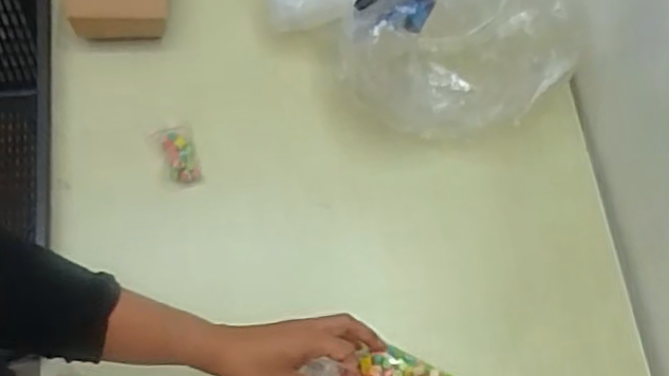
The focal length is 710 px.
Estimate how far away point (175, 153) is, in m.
0.756
